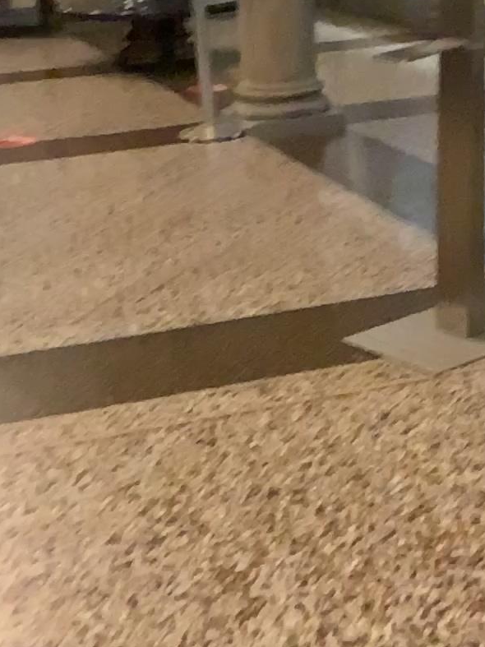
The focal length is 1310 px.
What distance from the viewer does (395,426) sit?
331cm

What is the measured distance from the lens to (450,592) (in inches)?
99.6

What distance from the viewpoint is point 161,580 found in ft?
8.64

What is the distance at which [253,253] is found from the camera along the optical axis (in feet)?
15.4

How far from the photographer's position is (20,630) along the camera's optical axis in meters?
2.49

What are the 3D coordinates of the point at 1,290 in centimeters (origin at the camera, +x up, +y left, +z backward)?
(11, 83, -453)

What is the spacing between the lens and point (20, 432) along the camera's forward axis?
11.3 feet

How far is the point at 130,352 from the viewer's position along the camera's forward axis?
3.89 metres

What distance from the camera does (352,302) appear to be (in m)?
4.12

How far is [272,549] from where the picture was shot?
2.73 meters
